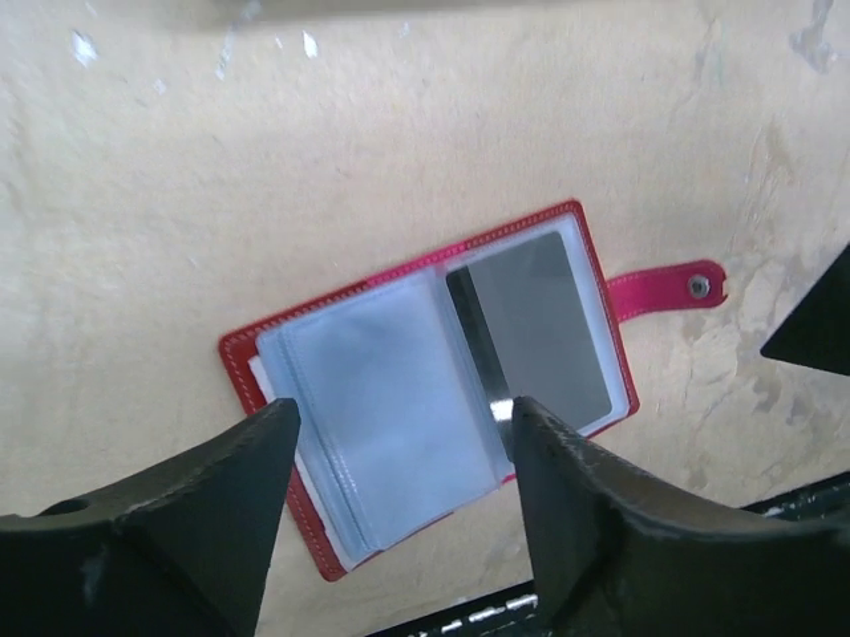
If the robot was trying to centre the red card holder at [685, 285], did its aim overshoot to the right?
No
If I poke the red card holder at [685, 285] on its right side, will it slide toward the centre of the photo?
Yes
